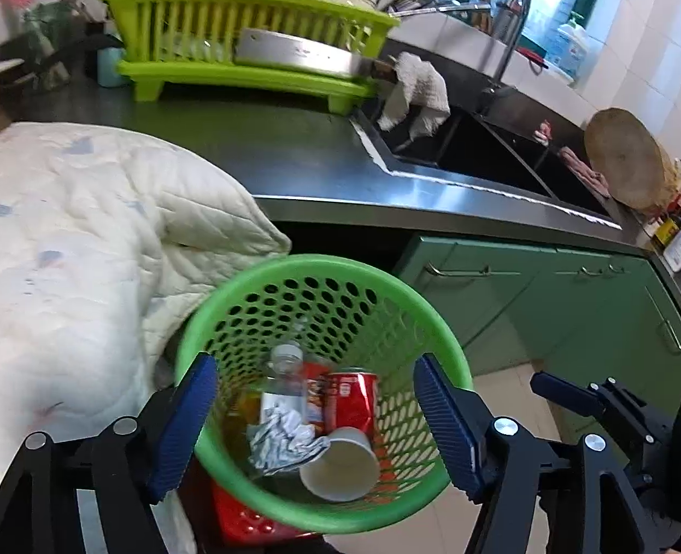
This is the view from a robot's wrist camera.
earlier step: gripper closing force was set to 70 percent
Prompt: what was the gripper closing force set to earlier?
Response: 70 percent

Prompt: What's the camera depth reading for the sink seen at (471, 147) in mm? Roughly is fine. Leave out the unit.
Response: 598

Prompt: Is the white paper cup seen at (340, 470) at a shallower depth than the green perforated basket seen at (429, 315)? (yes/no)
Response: yes

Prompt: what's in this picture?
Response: a gripper is held over a green basket of trash in a kitchen, with a counter and sink behind it.

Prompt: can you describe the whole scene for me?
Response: it's a kitchen with a dark counter, a sink and green cabinets below. a round green basket holding a bottle, a red can, a paper cup and some crumpled paper sits in front, with black and blue gripper fingers around it. a pale quilted cover is on the left, and a bright green rack stands on the counter.

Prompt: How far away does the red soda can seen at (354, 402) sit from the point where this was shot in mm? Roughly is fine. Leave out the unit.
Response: 382

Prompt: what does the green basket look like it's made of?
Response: plastic

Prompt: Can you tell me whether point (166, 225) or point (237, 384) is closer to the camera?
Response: point (166, 225)

